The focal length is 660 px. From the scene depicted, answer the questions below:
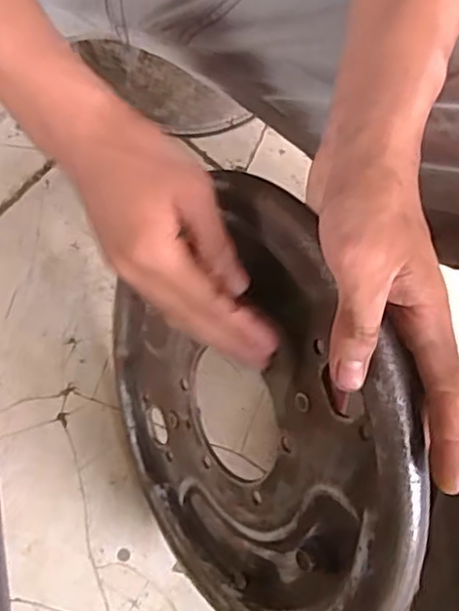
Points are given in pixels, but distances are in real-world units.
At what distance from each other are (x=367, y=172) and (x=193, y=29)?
0.19 metres

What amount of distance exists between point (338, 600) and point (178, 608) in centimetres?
22.8

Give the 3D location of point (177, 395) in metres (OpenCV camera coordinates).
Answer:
(-0.039, 0.067, 0.489)

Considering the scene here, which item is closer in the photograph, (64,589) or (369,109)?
(369,109)

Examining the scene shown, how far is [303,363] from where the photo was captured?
364mm

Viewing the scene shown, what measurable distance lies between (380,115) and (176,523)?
1.141 ft

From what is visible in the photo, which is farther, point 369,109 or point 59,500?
point 59,500

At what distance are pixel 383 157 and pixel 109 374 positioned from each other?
354 millimetres

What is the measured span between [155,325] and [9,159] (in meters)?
0.25

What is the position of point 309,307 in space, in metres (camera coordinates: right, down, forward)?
(0.044, 0.001, 0.358)

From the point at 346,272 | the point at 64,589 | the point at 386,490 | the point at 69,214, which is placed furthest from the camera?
the point at 69,214

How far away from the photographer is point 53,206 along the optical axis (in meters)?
0.61

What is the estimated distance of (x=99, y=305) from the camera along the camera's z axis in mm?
593

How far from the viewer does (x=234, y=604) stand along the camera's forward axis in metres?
0.45

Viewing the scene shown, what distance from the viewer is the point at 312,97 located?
15.36 inches

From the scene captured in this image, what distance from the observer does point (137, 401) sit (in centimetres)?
54.2

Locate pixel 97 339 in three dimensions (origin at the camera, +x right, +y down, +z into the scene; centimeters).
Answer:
(-11.8, 3.0, 58.5)

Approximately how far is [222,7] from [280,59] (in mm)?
53

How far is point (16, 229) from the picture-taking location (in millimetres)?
611

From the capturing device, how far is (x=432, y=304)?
0.964ft

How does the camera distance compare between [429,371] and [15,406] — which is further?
[15,406]

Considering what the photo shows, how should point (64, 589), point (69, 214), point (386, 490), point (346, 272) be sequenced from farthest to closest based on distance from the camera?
point (69, 214) → point (64, 589) → point (386, 490) → point (346, 272)

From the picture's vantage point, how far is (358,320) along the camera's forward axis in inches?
11.19
